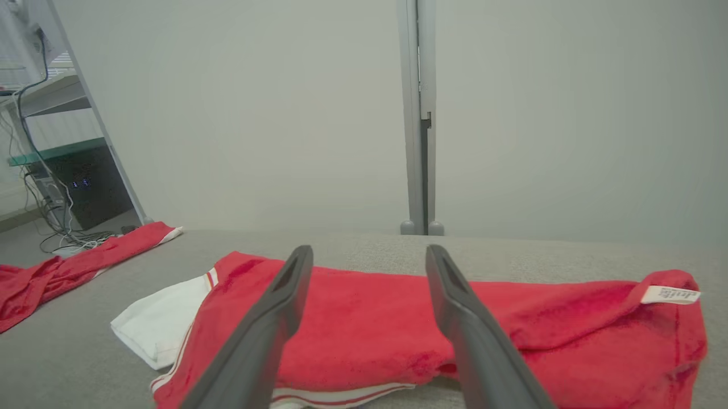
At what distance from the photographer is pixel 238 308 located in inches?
9.52

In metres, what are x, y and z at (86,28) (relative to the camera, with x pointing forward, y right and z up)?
(0.755, -0.791, 0.558)

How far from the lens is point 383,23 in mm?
568

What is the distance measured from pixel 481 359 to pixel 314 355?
140 millimetres

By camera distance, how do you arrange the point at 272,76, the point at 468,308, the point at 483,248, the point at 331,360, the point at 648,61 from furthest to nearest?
the point at 272,76 → the point at 648,61 → the point at 483,248 → the point at 331,360 → the point at 468,308

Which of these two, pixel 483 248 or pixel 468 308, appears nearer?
pixel 468 308

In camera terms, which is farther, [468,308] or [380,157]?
[380,157]

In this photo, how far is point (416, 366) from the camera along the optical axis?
0.17 m

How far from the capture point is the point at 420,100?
0.61 metres

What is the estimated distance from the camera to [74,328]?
0.30 metres

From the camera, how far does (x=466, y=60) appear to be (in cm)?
54.9

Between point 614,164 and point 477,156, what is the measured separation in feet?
0.85

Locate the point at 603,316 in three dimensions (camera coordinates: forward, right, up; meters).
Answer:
(0.194, 0.171, -0.066)

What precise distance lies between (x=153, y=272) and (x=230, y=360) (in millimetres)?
425

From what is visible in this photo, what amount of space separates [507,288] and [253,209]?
77.4 cm

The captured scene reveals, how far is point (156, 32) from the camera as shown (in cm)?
70.3

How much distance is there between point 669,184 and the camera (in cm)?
52.0

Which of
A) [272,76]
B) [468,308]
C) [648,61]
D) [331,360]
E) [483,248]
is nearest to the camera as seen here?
[468,308]

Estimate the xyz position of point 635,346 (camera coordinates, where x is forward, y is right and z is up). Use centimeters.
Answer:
(17.7, 18.0, -8.1)

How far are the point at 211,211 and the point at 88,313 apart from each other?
24.62 inches

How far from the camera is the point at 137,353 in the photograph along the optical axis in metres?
0.25

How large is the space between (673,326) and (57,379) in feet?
1.66

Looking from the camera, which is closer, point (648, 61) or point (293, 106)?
point (648, 61)
